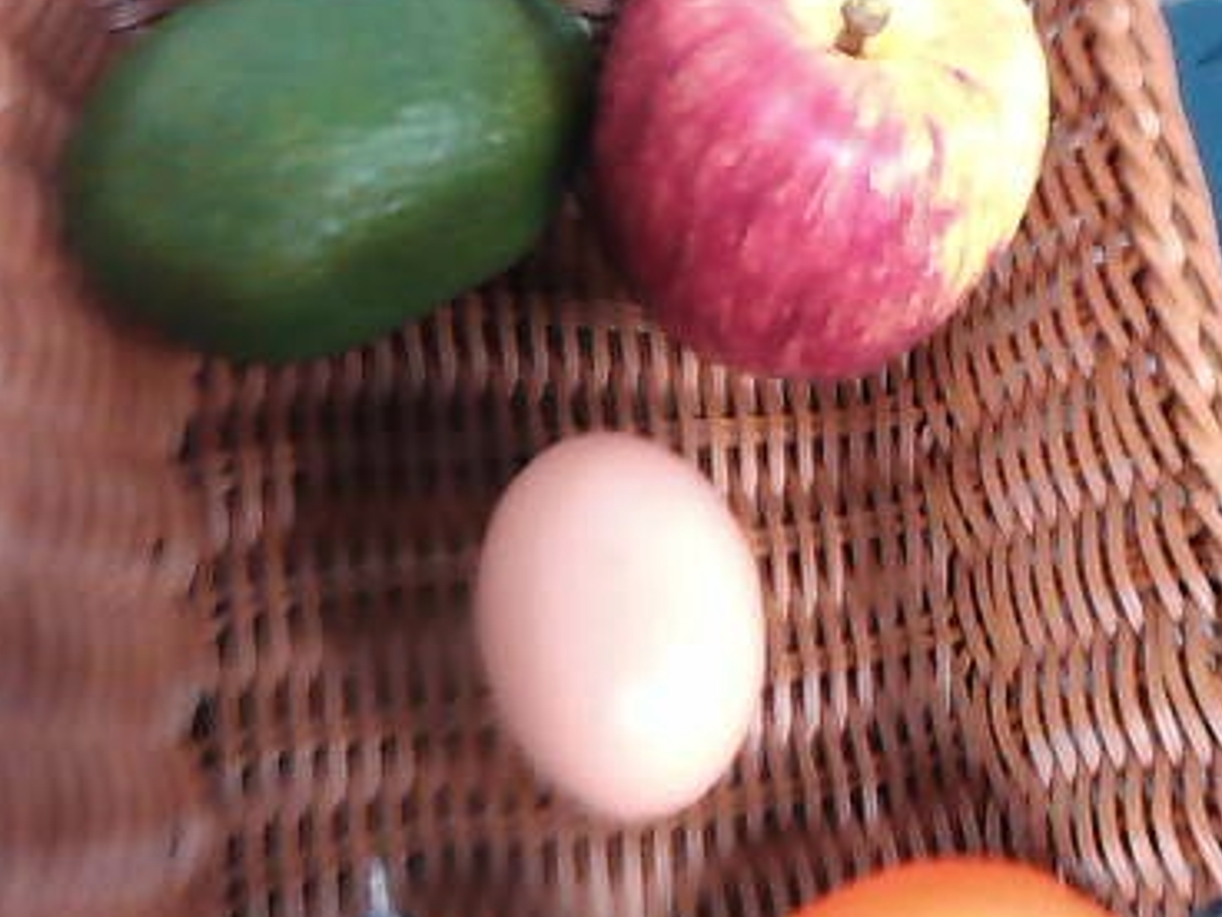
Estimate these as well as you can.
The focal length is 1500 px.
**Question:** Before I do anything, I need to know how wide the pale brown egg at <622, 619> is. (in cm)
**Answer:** Around 4.4 cm, I'd say.

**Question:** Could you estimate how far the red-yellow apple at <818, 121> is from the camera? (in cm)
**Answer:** The camera is 21.4 cm from the red-yellow apple at <818, 121>.

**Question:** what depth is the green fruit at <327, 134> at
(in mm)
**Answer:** I'd estimate 211 mm.

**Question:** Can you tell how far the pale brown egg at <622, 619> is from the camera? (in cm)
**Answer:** 22.1 cm or so.

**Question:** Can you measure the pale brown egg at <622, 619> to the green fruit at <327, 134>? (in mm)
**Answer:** I'd say 79 mm.

